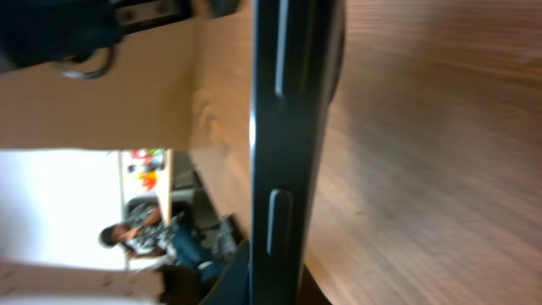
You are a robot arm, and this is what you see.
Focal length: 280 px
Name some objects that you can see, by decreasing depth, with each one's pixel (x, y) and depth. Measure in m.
black office chair: [178, 207], 2.494 m
orange object: [149, 180], 2.419 m

